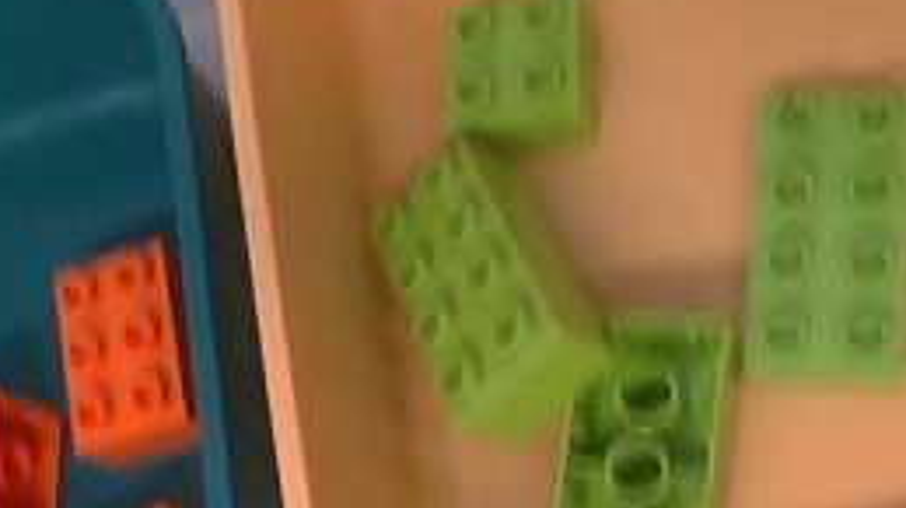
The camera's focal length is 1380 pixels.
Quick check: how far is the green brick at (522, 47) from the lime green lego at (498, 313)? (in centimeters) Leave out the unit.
7.0
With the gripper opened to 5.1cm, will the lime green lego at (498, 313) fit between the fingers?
yep
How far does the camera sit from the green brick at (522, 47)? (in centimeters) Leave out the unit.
31.6
